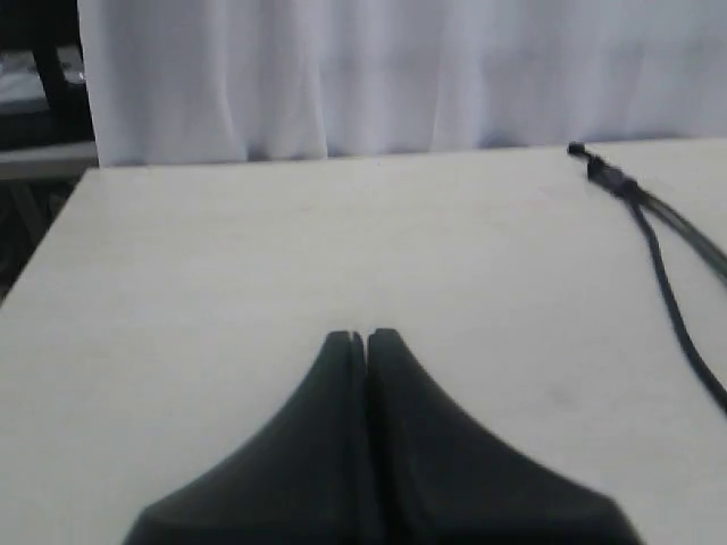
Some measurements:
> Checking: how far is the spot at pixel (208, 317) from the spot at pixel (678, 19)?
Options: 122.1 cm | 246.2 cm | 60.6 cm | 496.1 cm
60.6 cm
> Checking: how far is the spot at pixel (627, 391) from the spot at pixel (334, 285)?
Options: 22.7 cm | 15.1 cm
22.7 cm
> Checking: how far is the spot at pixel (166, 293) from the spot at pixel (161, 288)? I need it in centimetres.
0.8 cm
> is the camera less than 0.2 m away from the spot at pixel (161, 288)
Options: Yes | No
No
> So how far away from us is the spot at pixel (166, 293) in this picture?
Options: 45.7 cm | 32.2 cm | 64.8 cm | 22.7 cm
45.7 cm
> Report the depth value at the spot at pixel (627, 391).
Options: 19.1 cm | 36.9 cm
36.9 cm
